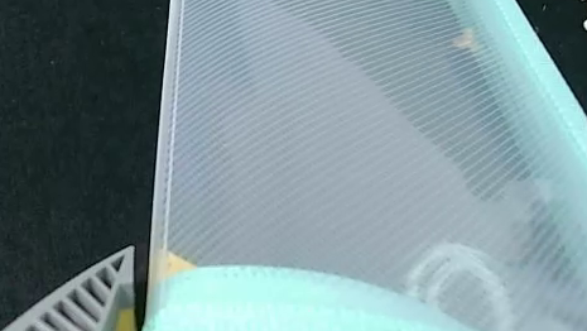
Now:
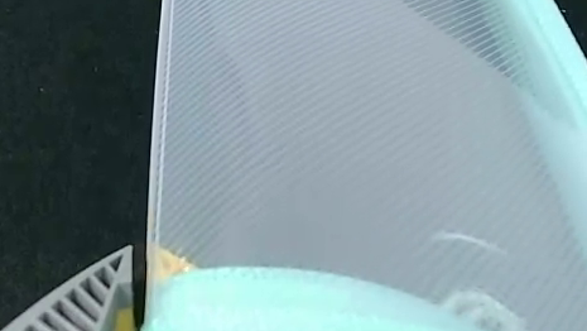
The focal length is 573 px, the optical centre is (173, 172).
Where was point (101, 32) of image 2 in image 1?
[106, 7]
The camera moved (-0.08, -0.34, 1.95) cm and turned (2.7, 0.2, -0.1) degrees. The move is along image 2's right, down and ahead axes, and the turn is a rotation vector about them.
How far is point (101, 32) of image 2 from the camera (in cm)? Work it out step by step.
Match in image 1: (106, 7)
Lens distortion: small
Without the rotation = (106, 7) rotated by (-2.7, -0.2, 0.1) degrees = (105, 36)
Parallax in x = 105 - 101 = 4 px, too small to triangulate
Estimated depth ≈ 20.5 cm
